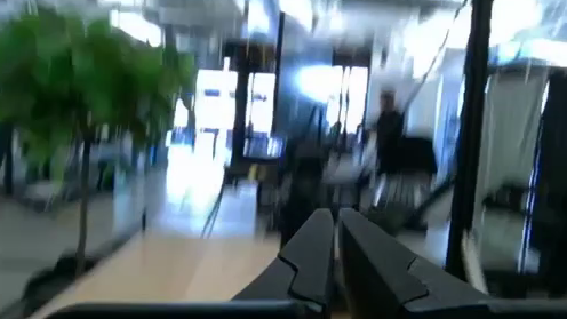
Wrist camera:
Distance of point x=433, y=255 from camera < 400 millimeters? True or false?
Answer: False
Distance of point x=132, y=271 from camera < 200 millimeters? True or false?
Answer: False
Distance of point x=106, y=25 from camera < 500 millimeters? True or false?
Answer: True
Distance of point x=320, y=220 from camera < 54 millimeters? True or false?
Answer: False
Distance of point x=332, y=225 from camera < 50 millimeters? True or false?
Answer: False
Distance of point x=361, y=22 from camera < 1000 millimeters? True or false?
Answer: False
